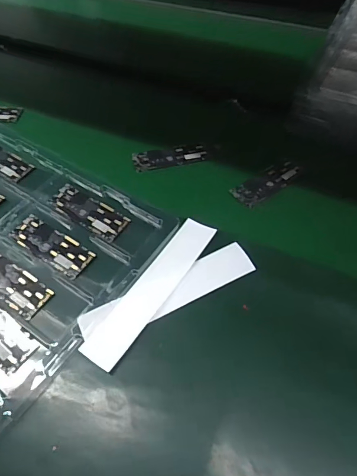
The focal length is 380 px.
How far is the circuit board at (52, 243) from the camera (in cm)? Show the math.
Edges: (18, 224), (85, 268)
Physical size ≈ 10.7 cm
Size in pixels = sqrt((85 - 18)^2 + (268 - 224)^2) = 80 px
Distance = focal length * physical size / size in pixels = 380 * 10.7 / 80 = 50.8 cm
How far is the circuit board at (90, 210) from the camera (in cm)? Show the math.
Edges: (56, 192), (122, 232)
Physical size ≈ 10.8 cm
Size in pixels = sqrt((122 - 56)^2 + (232 - 192)^2) = 77 px
Distance = focal length * physical size / size in pixels = 380 * 10.8 / 77 = 53.3 cm
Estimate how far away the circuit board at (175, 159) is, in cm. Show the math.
Edges: (132, 163), (218, 150)
Physical size ≈ 14.2 cm
Size in pixels = sqrt((218 - 132)^2 + (163 - 150)^2) = 87 px
Distance = focal length * physical size / size in pixels = 380 * 14.2 / 87 = 62.0 cm
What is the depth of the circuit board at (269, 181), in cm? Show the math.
Edges: (237, 201), (298, 165)
Physical size ≈ 10.7 cm
Size in pixels = sqrt((298 - 237)^2 + (201 - 165)^2) = 71 px
Distance = focal length * physical size / size in pixels = 380 * 10.7 / 71 = 57.3 cm
